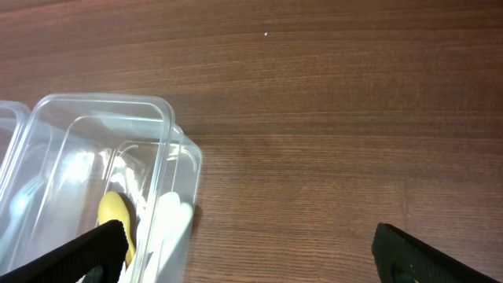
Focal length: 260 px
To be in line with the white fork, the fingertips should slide 7.4 in left.
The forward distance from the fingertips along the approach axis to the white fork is 3.7 in.
